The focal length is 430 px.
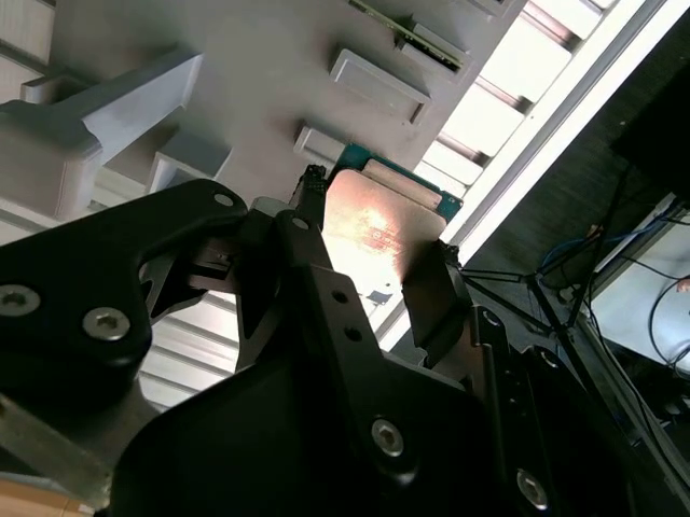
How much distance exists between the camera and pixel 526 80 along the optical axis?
0.249m

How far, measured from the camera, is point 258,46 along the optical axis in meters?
0.235

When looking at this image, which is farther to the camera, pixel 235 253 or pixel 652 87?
pixel 652 87

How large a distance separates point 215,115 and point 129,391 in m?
0.222

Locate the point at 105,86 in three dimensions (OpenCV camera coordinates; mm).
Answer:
(-92, -65, 163)

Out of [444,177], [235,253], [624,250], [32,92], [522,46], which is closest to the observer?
[235,253]

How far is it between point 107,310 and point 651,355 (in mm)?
1701

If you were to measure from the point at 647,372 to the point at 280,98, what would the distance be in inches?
71.67

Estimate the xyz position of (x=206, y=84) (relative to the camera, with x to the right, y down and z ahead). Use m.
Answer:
(-0.079, -0.100, 0.246)

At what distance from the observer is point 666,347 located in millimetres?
1353

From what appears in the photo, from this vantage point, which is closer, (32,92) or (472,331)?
(472,331)

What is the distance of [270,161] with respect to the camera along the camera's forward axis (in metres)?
0.272

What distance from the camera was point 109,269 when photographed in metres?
0.073

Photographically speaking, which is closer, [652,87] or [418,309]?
[418,309]

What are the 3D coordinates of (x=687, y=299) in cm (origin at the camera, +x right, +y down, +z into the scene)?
(100.8, 12.8, 123.9)

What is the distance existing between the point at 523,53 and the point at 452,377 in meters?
0.212

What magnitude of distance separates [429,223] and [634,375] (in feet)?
6.016

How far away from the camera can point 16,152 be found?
0.408ft

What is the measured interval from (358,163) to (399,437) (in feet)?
0.296

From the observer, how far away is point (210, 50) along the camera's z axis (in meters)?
0.236

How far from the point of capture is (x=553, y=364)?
0.355 feet

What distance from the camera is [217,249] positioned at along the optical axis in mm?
102

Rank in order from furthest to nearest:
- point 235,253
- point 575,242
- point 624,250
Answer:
point 575,242, point 624,250, point 235,253
